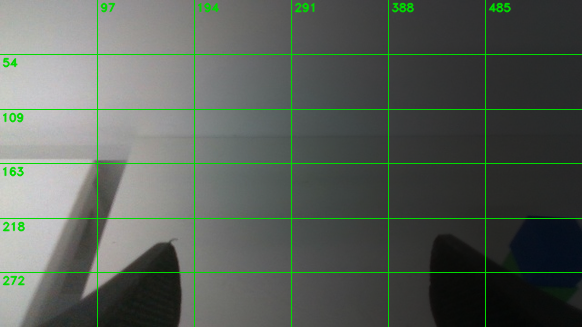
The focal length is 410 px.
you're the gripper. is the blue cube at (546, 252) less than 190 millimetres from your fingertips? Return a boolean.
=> false
